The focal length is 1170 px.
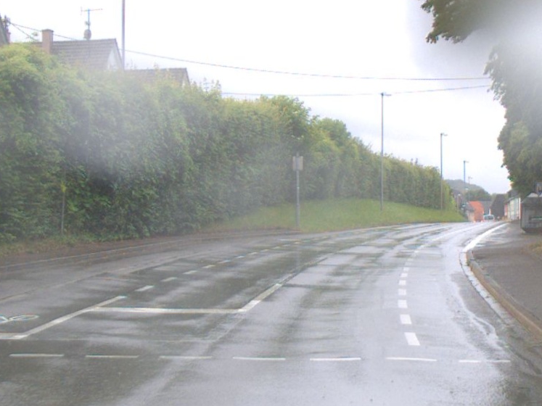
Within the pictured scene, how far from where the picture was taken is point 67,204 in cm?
3064

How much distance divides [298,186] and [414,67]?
4014cm

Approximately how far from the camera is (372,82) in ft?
36.1

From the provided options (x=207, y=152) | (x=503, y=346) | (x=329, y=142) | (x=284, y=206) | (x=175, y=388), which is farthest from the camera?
(x=329, y=142)

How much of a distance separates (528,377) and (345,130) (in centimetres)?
5765

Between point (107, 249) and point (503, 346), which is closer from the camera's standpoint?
point (503, 346)

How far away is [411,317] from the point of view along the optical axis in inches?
592

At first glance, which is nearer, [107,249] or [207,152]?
[107,249]

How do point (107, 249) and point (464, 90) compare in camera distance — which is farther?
point (107, 249)

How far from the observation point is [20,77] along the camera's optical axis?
85.7ft

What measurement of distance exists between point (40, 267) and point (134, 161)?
909 centimetres

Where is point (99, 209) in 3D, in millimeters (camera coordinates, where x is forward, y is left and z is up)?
(32435, 4666, -159)

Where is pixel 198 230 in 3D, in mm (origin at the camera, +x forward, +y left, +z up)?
(42143, 2587, -939)

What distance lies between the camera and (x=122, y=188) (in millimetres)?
33505

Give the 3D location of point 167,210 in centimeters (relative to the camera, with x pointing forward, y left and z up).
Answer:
(3834, 336, -23)

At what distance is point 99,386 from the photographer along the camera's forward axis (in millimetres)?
31803

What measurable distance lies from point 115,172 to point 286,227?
1881 centimetres

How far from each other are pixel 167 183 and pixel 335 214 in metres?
23.9

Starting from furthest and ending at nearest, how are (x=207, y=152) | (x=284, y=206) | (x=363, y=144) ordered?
(x=363, y=144), (x=284, y=206), (x=207, y=152)

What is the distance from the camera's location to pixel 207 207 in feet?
141

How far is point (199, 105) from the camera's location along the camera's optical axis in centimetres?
4077

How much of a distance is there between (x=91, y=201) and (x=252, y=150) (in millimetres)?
16454

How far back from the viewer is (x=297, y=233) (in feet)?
166
